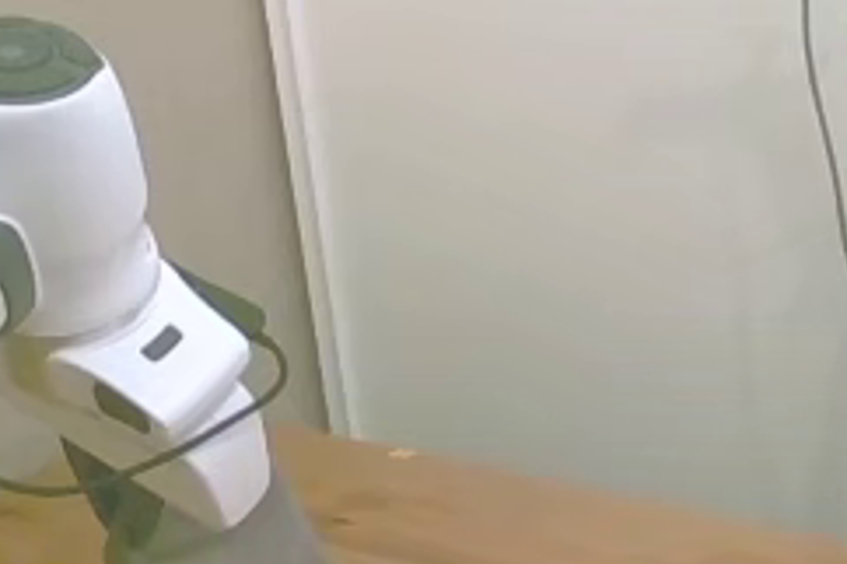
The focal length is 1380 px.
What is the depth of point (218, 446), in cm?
65.8
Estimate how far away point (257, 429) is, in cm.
67.9
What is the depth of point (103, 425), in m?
0.703
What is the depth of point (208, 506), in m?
0.686
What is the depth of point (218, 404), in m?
0.662
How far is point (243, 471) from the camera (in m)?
0.678
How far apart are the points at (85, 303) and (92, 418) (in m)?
0.104
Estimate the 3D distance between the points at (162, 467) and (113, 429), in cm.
3.3
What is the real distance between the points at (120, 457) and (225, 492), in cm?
7.4
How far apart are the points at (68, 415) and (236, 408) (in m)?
0.109
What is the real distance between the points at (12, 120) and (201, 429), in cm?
18.2
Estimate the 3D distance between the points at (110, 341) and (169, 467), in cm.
8.3
